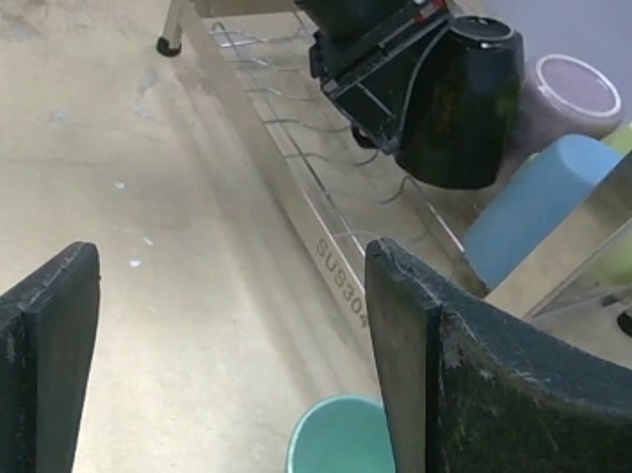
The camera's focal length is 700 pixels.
Q1. If the image were rotated by 180 degrees, would the teal cup at (340, 459) lie to the left or right of the black cup at (467, 86)?
A1. Right.

Q2. Would sliding the black cup at (467, 86) rightward in the image start closing the horizontal gap to the teal cup at (340, 459)?
A2. No.

